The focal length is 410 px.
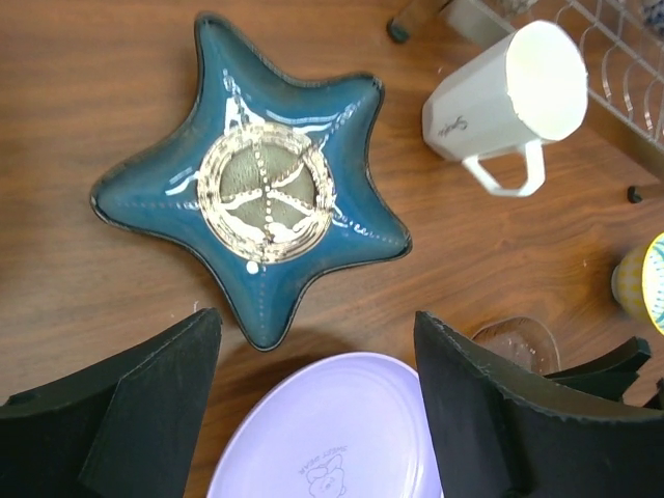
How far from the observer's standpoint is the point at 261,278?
292 millimetres

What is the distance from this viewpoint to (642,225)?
524 millimetres

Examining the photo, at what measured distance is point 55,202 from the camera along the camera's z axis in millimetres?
253

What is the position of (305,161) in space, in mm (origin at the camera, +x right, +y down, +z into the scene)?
(-26, -71, 316)

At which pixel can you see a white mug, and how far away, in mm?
(514, 99), 270 mm

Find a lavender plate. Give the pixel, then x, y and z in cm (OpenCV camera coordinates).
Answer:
(333,441), at (-0.4, 14.0, 29.8)

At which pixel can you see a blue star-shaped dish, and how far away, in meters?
[265, 196], 0.302 meters

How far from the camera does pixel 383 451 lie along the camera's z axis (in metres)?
0.32

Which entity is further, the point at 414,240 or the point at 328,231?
the point at 414,240

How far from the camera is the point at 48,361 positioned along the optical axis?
0.25 meters

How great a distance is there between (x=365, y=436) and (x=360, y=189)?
0.631 feet

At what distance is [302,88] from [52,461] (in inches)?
11.02

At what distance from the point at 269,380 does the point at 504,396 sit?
0.26 metres

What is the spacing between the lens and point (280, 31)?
32.0 centimetres

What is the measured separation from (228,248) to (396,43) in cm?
24.4

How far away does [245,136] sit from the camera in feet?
0.97

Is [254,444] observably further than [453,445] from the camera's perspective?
Yes

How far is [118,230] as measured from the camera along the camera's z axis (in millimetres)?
267

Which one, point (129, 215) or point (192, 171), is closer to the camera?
point (129, 215)

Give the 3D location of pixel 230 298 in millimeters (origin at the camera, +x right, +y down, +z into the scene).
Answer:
(-69, 29, 260)
